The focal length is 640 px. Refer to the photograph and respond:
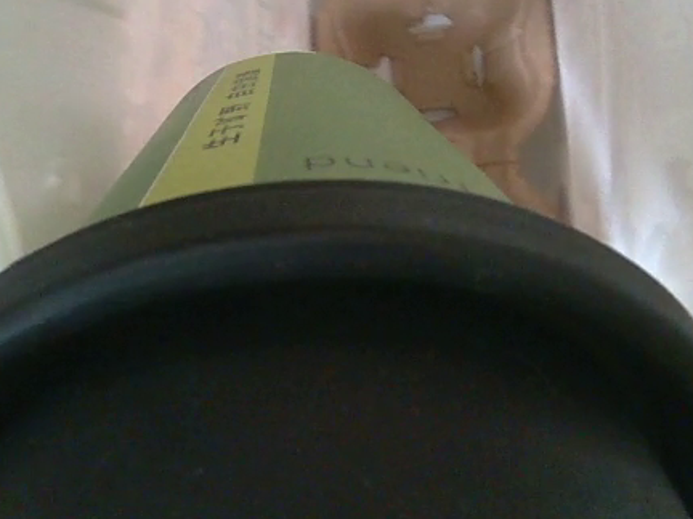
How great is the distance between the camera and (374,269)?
0.048 metres

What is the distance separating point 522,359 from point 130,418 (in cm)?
3.2

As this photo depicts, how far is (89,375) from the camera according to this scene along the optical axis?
0.051 m

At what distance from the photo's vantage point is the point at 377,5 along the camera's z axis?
32.0 centimetres

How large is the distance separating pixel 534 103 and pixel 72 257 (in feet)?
0.895

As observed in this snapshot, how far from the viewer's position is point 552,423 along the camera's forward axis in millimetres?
53

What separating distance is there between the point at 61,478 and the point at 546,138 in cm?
31.9

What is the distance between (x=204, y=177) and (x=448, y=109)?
0.267m

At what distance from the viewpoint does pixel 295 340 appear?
5.0 centimetres

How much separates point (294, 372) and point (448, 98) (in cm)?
28.9

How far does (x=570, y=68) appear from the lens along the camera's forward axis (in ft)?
1.056

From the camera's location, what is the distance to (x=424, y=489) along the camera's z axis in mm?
44

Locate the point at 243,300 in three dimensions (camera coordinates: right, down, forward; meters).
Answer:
(-0.009, 0.003, 0.052)

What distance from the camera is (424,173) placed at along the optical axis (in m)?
0.068

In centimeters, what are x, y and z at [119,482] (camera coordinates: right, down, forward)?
(-1.6, 1.6, 4.4)

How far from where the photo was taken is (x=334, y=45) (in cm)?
32.6

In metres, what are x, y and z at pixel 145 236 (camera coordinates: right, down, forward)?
(-0.016, -0.002, 0.048)
